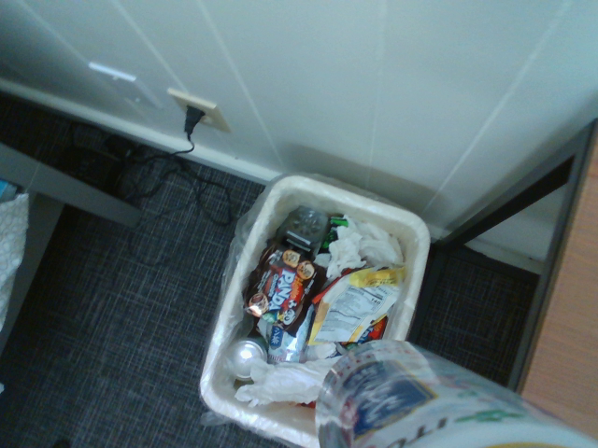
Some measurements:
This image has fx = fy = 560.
Query: Which is at less depth: the surface at 135,189 or the crumpled white liner at 374,245? Tell me briefly.
Result: Going with the crumpled white liner at 374,245.
Query: What depth would a depth sensor at the camera report for the surface at 164,186, in cm? Roughly is fine. Tell me briefly.
Result: Estimated at 110cm.
Query: The surface at 103,380: more than 50cm from the lens or not?
Result: yes
Query: In this picture, how far from the camera is the surface at 45,371, in cm? Roughly is fine. Tell me briefly.
Result: Close to 107cm.
